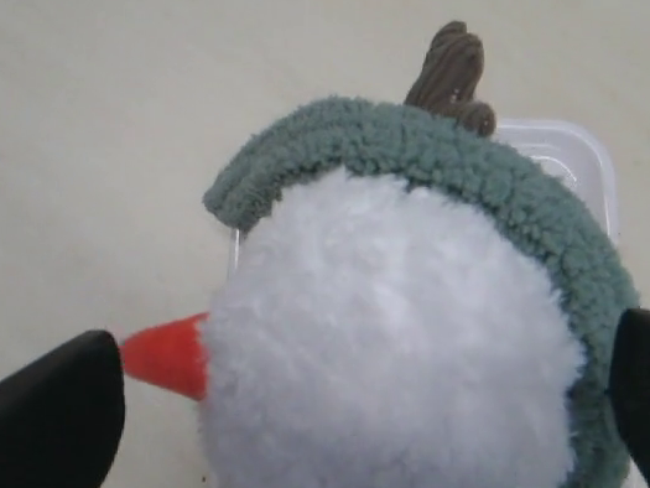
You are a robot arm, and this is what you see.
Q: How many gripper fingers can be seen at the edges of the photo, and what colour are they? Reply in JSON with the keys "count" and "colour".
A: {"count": 2, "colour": "black"}
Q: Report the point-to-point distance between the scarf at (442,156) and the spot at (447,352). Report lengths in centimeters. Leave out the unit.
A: 4.8
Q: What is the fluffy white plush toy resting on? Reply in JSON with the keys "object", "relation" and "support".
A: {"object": "fluffy white plush toy", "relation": "on", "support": "clear plastic tray"}
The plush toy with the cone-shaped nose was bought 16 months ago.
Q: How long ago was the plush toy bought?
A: The plush toy was bought 16 months ago.
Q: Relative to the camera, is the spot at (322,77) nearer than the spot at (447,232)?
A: No
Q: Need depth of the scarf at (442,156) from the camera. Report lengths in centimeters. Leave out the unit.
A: 14.5
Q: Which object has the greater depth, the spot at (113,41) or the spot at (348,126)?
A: spot at (113,41)
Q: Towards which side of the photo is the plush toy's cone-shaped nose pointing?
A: The nose is pointing towards the left side of the photo.
